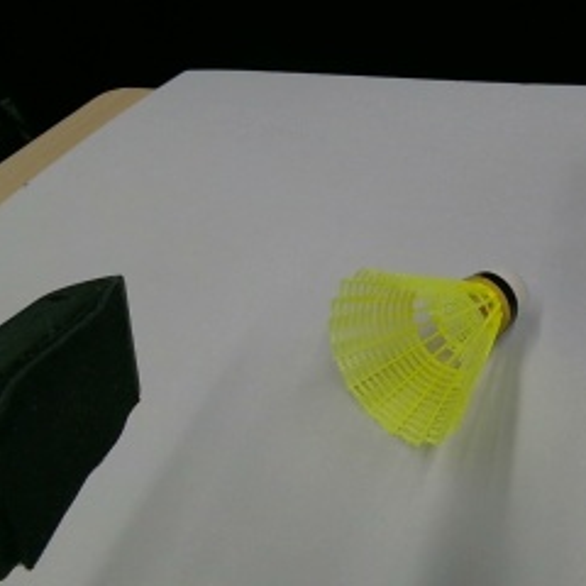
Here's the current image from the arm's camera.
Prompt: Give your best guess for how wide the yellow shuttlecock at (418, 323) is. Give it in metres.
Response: Maybe 0.059 metres.

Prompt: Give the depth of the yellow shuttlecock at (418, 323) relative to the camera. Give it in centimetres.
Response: The camera is 22.6 centimetres from the yellow shuttlecock at (418, 323).

